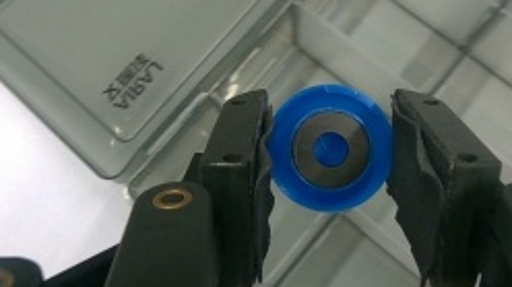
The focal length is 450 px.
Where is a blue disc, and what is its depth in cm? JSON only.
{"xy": [347, 157], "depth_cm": 9.5}
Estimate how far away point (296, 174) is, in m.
0.10
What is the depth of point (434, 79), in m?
0.21
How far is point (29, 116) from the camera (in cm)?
20.9
